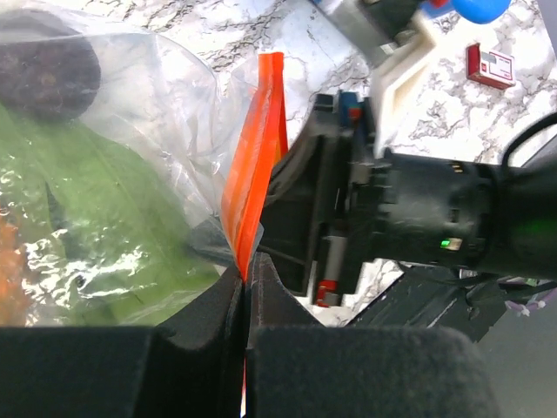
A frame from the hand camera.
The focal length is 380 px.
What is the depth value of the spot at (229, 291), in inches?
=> 4.0
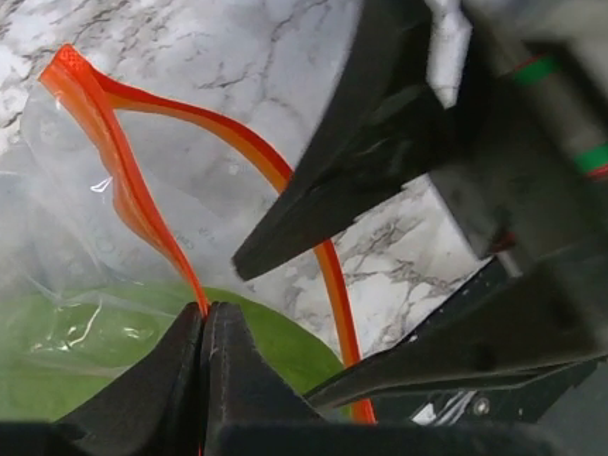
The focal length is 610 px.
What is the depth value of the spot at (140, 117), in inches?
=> 11.9
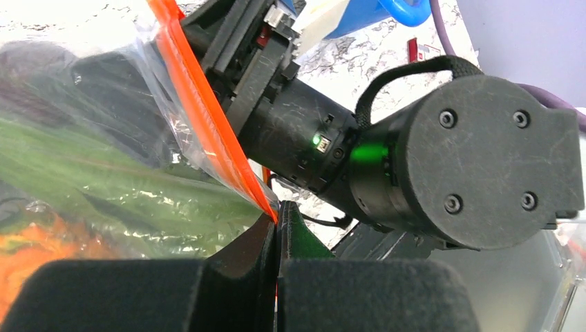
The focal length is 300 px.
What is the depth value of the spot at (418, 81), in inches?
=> 18.8
